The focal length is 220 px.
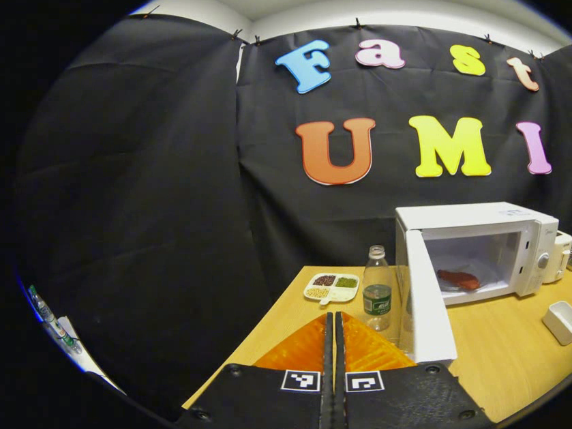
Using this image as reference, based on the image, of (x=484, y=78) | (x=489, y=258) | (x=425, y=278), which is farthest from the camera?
(x=484, y=78)

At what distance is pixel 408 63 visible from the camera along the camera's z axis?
624 millimetres

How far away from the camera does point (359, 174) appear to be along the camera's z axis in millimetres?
759

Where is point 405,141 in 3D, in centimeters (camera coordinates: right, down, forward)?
(43.9, -32.7, 69.9)

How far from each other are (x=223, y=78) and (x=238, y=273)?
91.6 cm

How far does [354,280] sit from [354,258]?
0.664 ft

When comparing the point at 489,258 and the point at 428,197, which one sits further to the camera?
the point at 428,197

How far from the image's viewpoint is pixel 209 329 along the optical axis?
0.689m

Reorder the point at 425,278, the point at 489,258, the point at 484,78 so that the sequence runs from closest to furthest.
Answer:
the point at 425,278
the point at 489,258
the point at 484,78

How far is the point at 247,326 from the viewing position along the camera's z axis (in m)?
0.812

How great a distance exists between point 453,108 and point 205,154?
1.004 metres

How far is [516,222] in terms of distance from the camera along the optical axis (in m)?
0.257

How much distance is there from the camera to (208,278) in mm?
721

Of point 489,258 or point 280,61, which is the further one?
point 280,61

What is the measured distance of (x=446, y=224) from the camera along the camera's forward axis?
1.099 feet

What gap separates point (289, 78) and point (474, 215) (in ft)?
3.053

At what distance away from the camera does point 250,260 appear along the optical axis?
2.819ft

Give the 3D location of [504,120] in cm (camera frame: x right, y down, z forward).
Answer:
(91.0, -50.7, 49.8)

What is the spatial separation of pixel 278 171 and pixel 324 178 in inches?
7.24

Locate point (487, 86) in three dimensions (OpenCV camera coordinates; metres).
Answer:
(0.852, -0.706, 0.492)

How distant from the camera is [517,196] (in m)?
0.517

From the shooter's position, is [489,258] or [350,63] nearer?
[489,258]

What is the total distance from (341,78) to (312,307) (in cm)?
96.9
